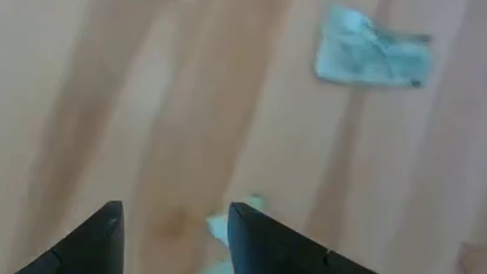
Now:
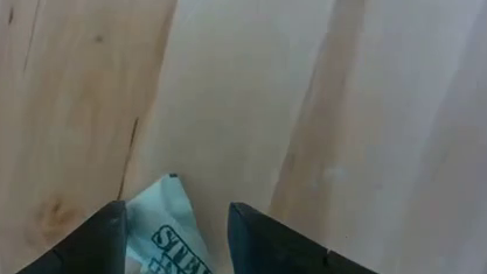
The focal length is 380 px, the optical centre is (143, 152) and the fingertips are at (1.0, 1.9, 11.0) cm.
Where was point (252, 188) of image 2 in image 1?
[298, 209]
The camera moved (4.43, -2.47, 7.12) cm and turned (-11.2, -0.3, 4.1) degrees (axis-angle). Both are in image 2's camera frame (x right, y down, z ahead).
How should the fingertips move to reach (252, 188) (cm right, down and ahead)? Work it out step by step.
Match in image 1: (298, 209)
Lens distortion: small
Corrected for the turn = (298, 209) rotated by (11.2, 0.3, -4.1) degrees = (300, 123)
Parallax in y = 123 - 188 = -65 px
Pixels from centre = 123 - 152 = -29 px
Depth = (focal length · move down - pixels from centre · move ahead) / parallax = (380 · (-2.47) - (-29) · 7.12) / (-65) = (-938.6 - (-206.48)) / (-65) = -732.12 / (-65) = 11.3 cm
Right of the camera = (x - centre x) · depth / focal length = (252 - 143) · 11.3 / 380 = 3.2 cm
Down from the camera = (y - centre y) · depth / focal length = (188 - 152) · 11.3 / 380 = 1.1 cm
From the fingertips = (right, down, depth) - fingertips = (3.2, 1.1, 11.3) - (1.0, 1.9, 11.0) = (2.2, -0.8, 0.3) cm
Between the fingers? maybe
